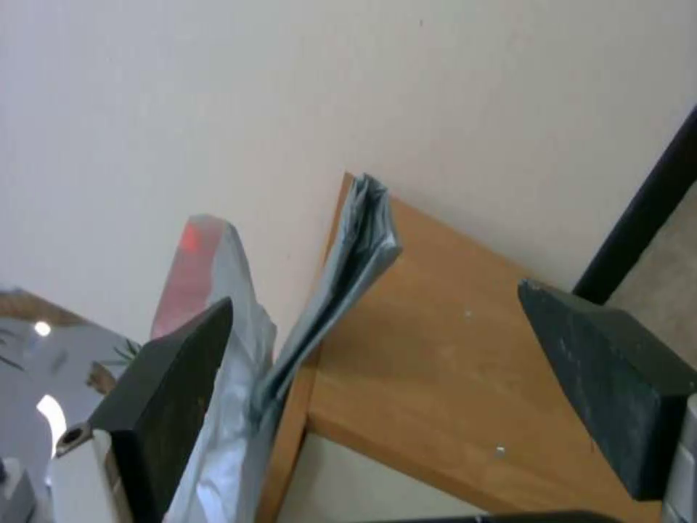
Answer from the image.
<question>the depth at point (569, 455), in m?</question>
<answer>0.293 m</answer>
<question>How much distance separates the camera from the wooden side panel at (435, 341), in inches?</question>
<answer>12.8 in</answer>
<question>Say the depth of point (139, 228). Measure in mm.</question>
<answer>596 mm</answer>
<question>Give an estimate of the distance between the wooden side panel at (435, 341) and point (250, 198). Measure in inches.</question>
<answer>14.2 in</answer>
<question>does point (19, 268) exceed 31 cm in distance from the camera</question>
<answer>yes</answer>
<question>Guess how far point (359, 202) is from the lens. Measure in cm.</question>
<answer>22.1 cm</answer>
